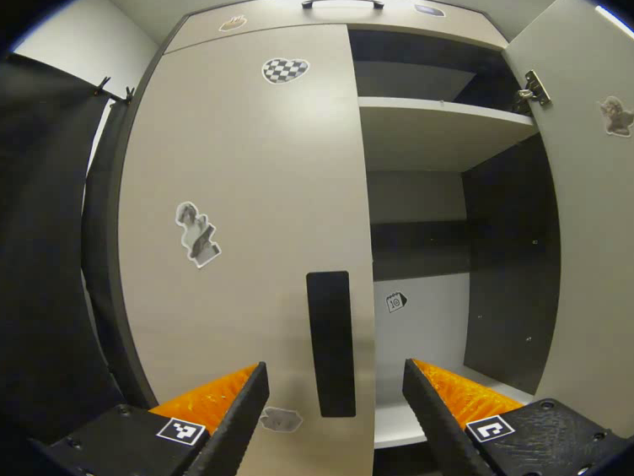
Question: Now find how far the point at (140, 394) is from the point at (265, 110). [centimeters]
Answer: 37.4

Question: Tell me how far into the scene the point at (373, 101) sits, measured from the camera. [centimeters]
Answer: 24.6

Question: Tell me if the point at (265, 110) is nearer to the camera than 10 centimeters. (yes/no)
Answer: no

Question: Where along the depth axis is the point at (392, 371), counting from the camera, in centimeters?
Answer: 46.7

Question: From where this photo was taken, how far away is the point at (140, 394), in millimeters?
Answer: 211

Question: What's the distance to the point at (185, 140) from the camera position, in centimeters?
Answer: 22.6

